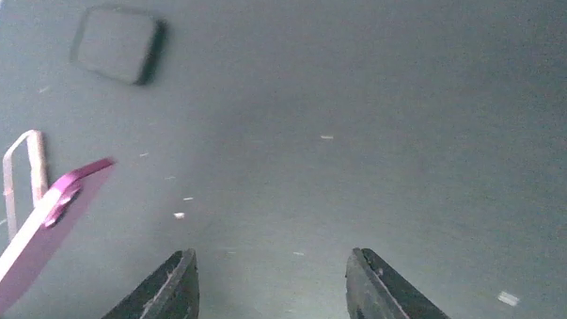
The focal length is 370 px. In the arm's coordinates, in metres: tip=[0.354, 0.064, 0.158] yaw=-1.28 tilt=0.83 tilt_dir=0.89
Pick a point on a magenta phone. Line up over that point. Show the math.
Magenta phone: at (62, 205)
Where the gripper would land: (403, 240)
Offset right in the image ≈ -0.171 m
Offset up in the image ≈ 0.020 m
Image right, in the arm's axes = (cos(yaw), sin(yaw)) = (cos(-1.28), sin(-1.28)) = (0.287, -0.958)
Image up, in the arm's axes = (-sin(yaw), cos(yaw)) = (0.958, 0.287)
Move = offset right * image right + offset up * image up = -0.171 * (0.287, -0.958) + 0.020 * (0.958, 0.287) = (-0.030, 0.170) m
New position = tip + move = (0.354, 0.064) + (-0.030, 0.170) = (0.324, 0.234) m
Distance to move = sqrt((-0.030)^2 + 0.170^2) = 0.173 m
Lined up before moving (within 0.02 m)? 0.173 >= 0.02, so no
